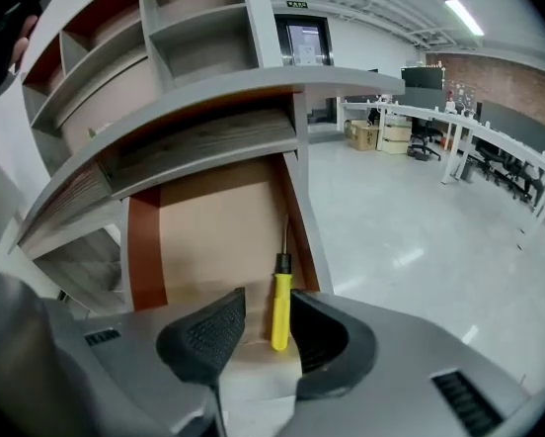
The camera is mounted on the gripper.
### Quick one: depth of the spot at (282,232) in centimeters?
17.5 cm

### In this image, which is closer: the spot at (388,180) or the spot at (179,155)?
the spot at (179,155)

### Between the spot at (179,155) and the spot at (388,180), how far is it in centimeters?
184.6 cm

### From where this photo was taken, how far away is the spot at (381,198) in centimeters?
112.3 cm

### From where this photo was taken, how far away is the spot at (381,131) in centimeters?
192.3 cm

